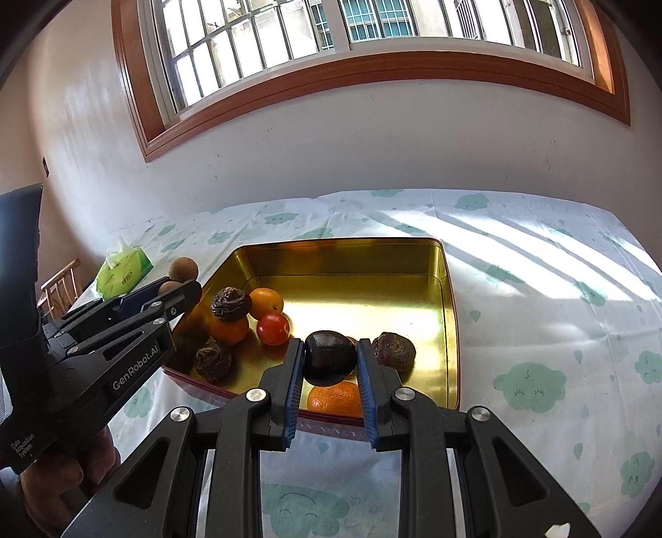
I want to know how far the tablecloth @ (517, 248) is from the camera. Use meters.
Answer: 0.262 m
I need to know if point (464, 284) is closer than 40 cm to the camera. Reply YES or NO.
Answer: YES
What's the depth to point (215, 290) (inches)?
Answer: 10.3 in
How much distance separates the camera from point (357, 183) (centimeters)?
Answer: 58.1 cm
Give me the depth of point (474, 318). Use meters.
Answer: 0.206 m
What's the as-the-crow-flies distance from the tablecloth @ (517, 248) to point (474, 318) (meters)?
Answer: 0.145 m
